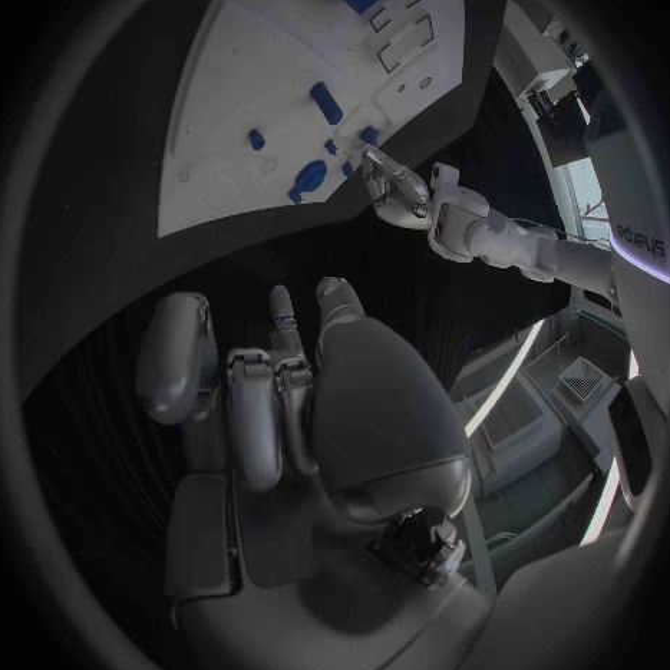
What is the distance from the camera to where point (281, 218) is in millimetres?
391

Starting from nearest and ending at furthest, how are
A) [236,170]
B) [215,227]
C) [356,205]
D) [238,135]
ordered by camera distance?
[238,135], [236,170], [215,227], [356,205]

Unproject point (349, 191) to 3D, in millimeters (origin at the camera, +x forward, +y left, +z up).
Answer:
(487, -42, 323)

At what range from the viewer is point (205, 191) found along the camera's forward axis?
0.17m

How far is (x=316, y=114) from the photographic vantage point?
158mm

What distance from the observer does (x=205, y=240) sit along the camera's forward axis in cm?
26.1

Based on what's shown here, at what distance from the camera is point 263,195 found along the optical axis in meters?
0.26

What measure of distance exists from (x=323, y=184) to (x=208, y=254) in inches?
10.04

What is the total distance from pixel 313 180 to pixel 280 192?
2.32 inches

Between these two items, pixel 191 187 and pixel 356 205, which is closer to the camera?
pixel 191 187

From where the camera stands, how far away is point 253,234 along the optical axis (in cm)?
36.7

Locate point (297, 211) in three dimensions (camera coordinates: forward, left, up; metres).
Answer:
(0.411, 0.086, 0.231)

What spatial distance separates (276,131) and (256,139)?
3.2 cm

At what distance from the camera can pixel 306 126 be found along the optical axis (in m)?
0.17

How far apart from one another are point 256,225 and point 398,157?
0.41 metres

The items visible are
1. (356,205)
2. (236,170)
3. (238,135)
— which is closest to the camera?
(238,135)

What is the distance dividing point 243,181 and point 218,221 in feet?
0.26

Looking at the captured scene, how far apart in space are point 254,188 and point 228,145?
0.11 m

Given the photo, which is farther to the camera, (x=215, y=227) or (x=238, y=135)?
(x=215, y=227)

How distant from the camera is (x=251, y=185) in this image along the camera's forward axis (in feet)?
0.74

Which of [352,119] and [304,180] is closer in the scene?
[352,119]

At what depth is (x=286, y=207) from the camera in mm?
358

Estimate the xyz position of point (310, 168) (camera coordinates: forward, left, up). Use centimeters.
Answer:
(26.5, 3.8, 21.4)
